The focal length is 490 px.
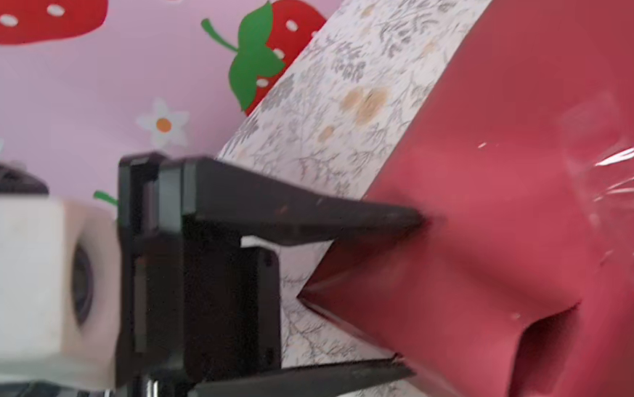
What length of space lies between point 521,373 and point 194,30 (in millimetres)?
656

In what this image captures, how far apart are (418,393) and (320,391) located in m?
0.094

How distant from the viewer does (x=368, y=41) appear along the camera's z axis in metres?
0.525

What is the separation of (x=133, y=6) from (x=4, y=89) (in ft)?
0.564

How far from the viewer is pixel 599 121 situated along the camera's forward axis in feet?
0.457

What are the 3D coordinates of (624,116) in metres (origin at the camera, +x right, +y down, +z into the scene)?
(0.090, -0.023, 0.133)

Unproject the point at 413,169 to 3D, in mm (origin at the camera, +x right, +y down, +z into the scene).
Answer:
(41, -11, 200)

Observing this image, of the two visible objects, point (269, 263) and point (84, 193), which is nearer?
point (269, 263)

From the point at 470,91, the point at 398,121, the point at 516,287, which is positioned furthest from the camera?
the point at 398,121

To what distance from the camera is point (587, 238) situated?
4.78 inches

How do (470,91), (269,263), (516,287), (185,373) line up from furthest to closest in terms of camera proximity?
(269,263) → (470,91) → (185,373) → (516,287)

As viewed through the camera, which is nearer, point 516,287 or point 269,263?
point 516,287

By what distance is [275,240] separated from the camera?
20.4 centimetres

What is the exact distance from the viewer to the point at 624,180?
4.81 inches

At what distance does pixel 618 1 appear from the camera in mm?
161

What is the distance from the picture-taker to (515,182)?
0.153 m

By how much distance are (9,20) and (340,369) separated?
0.635m

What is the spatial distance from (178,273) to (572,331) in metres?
0.125

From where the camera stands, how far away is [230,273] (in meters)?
0.202

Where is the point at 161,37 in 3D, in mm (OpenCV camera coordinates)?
(-181, -179, 687)

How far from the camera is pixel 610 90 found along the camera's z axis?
0.466 ft

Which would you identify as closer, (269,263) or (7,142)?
(269,263)

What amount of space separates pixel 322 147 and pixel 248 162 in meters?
0.141
